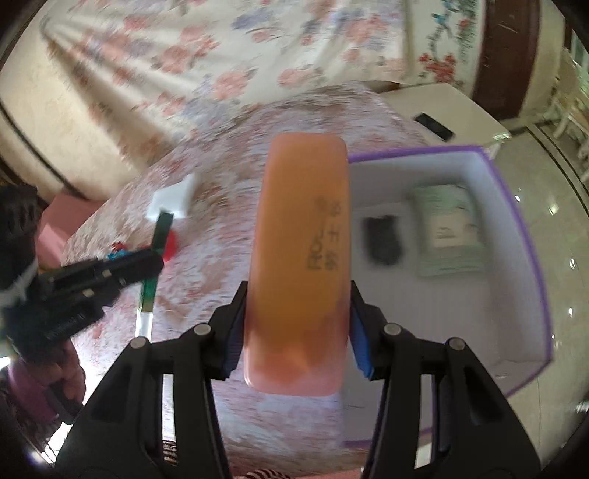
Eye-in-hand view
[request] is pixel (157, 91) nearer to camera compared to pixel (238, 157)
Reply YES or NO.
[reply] NO
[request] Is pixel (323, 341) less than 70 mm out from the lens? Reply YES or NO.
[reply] NO
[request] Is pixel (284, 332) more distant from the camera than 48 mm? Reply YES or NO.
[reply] YES
